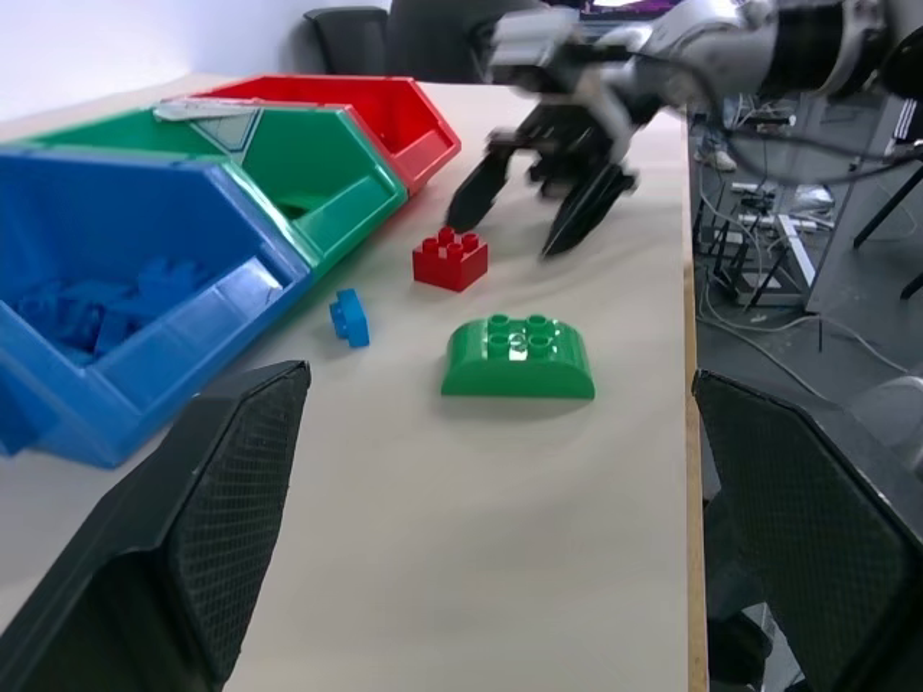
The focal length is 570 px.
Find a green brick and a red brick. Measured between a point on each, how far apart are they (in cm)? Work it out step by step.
Green brick: pixel (517, 358), depth ≈ 23.0 cm
Red brick: pixel (449, 260), depth ≈ 31.1 cm
Gap across the image ≈ 6.0 cm
Depth gap = 31.1 − 23.0 = 8.1 cm
Straight-line distance = √(gap across the image² + depth gap²) = √(6.0² + 8.1²) = 10.1 cm
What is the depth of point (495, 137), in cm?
38.3
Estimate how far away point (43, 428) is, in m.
0.203
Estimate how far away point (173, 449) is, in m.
0.067
